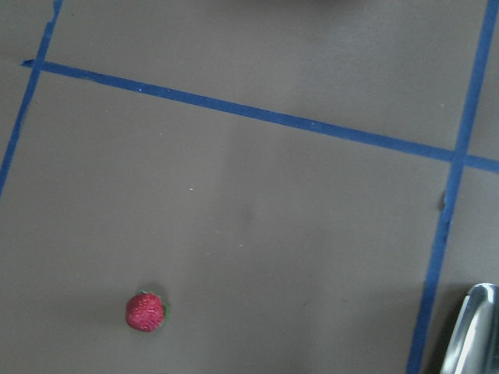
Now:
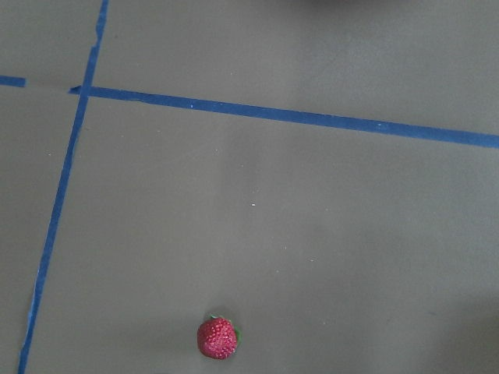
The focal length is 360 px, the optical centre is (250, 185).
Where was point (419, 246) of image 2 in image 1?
[337, 238]
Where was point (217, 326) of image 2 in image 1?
[145, 301]
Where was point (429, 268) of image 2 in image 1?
[344, 258]
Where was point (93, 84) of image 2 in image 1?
[46, 59]
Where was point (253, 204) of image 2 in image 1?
[191, 189]
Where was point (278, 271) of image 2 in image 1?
[208, 253]
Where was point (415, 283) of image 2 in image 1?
[330, 271]
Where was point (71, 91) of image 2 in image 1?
[24, 64]
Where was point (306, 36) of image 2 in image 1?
[254, 33]
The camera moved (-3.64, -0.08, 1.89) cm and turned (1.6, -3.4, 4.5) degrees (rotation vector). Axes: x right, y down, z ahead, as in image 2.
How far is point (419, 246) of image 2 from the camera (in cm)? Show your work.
Same point in image 1: (337, 238)
Lens distortion: small
With the camera's turn undone = (337, 238) rotated by (-1.6, 3.4, -4.5) degrees = (365, 241)
Shift in x = 365 - 419 = -54 px
Pixels from centre = 365 - 250 = 115 px
Depth = (focal length * move right - pixels from centre * move ahead) / shift = (360 * (-3.64) - 115 * 1.89) / (-54) = (-1310.4 - 217.35) / (-54) = -1527.75 / (-54) = 28.3 cm
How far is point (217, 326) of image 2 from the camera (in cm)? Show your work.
Same point in image 1: (145, 301)
Lens distortion: small
With the camera's turn undone = (145, 301) rotated by (-1.6, 3.4, -4.5) degrees = (177, 317)
Shift in x = 177 - 217 = -40 px
Pixels from centre = 177 - 250 = -73 px
Depth = (focal length * move right - pixels from centre * move ahead) / shift = (360 * (-3.64) - (-73) * 1.89) / (-40) = (-1310.4 - (-137.97)) / (-40) = -1172.43 / (-40) = 29.3 cm
